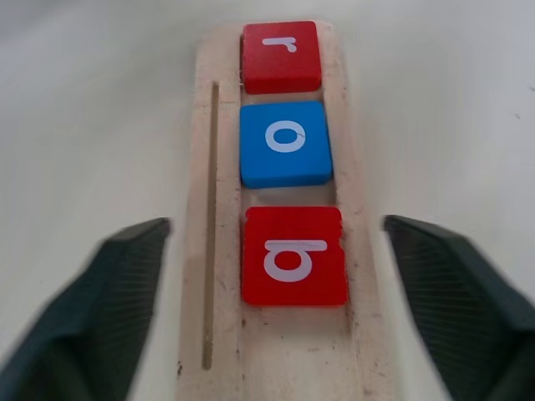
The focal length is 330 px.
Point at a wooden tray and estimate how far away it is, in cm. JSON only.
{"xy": [244, 352], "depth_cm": 9.6}
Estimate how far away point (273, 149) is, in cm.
11.6
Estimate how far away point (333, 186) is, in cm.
11.5
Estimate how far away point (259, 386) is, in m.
0.094
